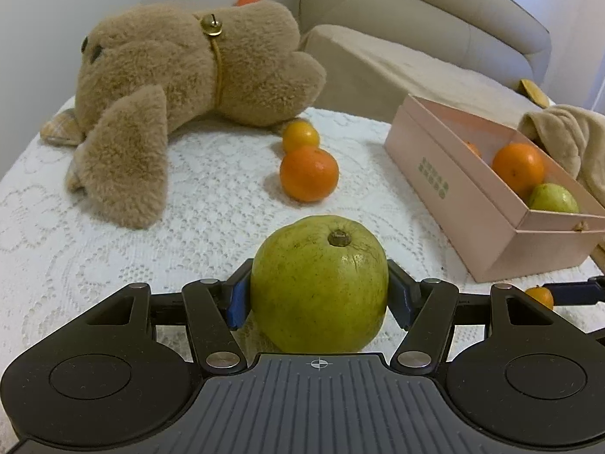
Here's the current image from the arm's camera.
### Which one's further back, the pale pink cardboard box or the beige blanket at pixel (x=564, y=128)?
The more distant is the beige blanket.

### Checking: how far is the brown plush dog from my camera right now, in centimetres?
That's 18.3 centimeters.

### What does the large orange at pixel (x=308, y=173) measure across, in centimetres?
About 4.1 centimeters across.

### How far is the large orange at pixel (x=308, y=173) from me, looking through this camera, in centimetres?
Depth: 22.0 centimeters.

